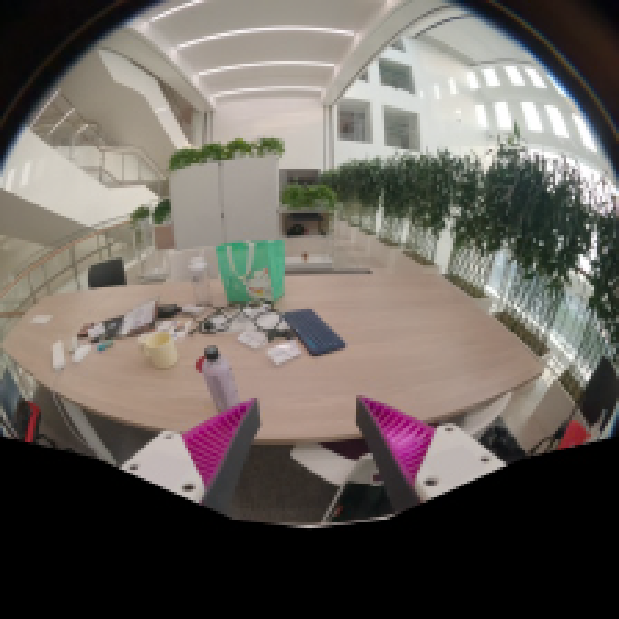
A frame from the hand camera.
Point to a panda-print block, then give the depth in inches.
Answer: I can't tell, because I don't see any panda-print block.
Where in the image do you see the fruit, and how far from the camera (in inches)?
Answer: I can't find the fruit in this picture.
Locate the green bag and estimate the distance from the camera (inches).
Answer: [252, 272], 38 in
When you look at this photo, can you tell me which of the two, point [219, 316] or point [426, 377], is positioned farther away from the camera that took it? Reply in plain English.
Answer: In terms of distance to the camera, between point [219, 316] and point [426, 377] the larger belongs to point [219, 316].
Depth reading at point [313, 194]? Measure in inches. Round it. Reply in plain English.
Answer: Point [313, 194] appears at a camera distance of 124 in.
